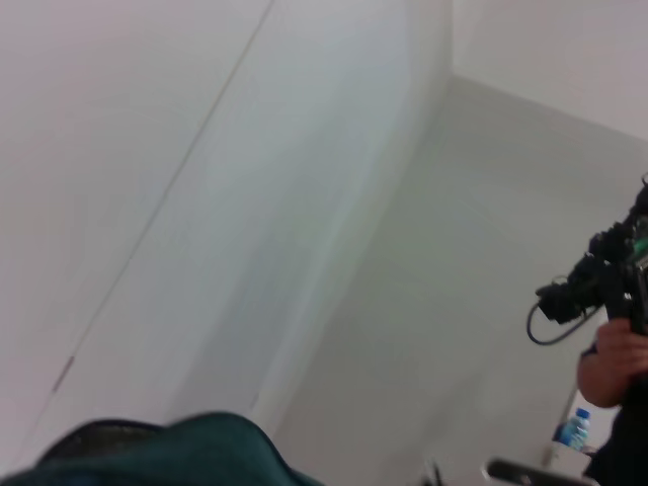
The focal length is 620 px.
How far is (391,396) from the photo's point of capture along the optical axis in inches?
63.79

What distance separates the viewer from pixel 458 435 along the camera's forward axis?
1.603 m

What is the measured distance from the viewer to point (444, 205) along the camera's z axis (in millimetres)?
1741

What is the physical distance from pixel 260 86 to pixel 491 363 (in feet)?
3.688

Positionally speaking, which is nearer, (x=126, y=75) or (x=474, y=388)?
(x=126, y=75)

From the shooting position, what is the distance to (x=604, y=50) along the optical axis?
1608 mm

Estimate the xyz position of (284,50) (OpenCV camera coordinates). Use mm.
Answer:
(-45, -262, 829)

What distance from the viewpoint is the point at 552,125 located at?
1.800 metres

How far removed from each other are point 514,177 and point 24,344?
1463 millimetres

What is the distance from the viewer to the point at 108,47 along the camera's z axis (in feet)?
1.769

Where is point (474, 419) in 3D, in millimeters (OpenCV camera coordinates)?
(407, 453, 1616)

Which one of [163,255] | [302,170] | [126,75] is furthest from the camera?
[302,170]

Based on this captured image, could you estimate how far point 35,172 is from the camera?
522mm

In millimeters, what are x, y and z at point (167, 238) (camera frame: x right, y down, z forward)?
(-183, -9, 753)

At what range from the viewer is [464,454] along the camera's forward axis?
159.3cm

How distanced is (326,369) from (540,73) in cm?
100.8

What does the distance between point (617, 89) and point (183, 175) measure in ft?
4.585

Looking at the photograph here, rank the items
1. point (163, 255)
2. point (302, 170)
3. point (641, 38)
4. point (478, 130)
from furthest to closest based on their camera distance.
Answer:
point (478, 130)
point (641, 38)
point (302, 170)
point (163, 255)

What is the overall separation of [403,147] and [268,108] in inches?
32.79

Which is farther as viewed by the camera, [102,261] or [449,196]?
[449,196]

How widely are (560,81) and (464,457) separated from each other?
105.1 centimetres

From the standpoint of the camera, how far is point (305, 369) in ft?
5.350
